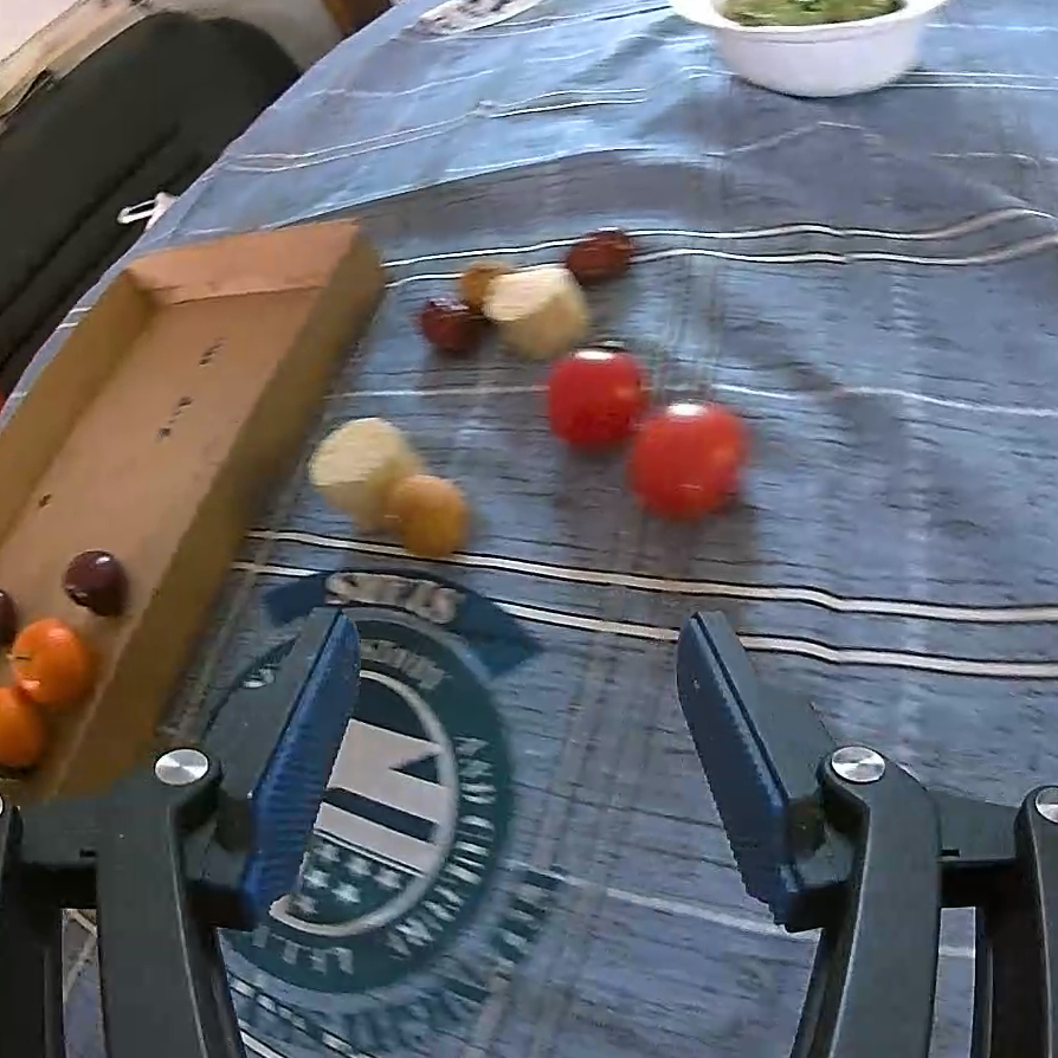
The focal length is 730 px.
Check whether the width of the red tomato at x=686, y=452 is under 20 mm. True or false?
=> false
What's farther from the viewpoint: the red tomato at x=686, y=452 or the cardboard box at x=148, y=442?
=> the cardboard box
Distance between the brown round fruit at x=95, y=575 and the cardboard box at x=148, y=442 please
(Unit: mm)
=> 96 mm
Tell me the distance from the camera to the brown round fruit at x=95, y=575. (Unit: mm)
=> 262 mm
